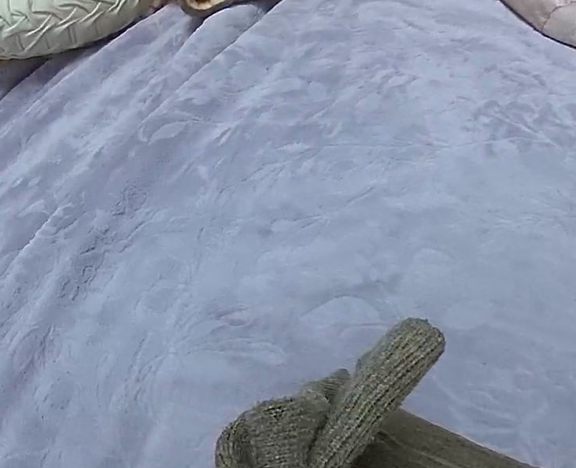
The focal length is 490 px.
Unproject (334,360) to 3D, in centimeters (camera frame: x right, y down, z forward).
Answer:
(2.3, 6.2, 23.1)

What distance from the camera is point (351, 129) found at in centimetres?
33.2

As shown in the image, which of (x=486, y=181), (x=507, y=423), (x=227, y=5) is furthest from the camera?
(x=227, y=5)

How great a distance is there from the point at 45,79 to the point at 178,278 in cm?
47.0

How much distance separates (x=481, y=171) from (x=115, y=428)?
0.262 m

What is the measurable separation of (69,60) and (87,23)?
0.069 metres

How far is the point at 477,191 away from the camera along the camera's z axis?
27.3 centimetres

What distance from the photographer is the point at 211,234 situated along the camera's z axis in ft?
0.997

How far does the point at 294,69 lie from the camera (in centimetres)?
40.2

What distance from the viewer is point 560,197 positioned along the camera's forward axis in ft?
0.841

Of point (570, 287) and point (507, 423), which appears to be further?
point (570, 287)

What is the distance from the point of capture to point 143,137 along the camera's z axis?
0.377 m

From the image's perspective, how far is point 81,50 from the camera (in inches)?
23.59

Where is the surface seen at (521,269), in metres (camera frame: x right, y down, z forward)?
(0.122, 0.012, 0.234)

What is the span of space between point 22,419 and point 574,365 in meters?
0.314

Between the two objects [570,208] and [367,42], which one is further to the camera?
[367,42]

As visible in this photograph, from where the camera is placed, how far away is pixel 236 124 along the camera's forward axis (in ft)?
1.210

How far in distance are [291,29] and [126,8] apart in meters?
0.262

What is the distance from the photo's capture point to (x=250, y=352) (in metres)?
0.246

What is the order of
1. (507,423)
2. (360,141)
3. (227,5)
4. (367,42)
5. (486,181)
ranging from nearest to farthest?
(507,423)
(486,181)
(360,141)
(367,42)
(227,5)

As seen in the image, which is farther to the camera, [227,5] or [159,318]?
[227,5]

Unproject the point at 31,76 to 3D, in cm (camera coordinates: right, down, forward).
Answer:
(-35.7, -25.1, 60.7)

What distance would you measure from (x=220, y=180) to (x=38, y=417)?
0.196m
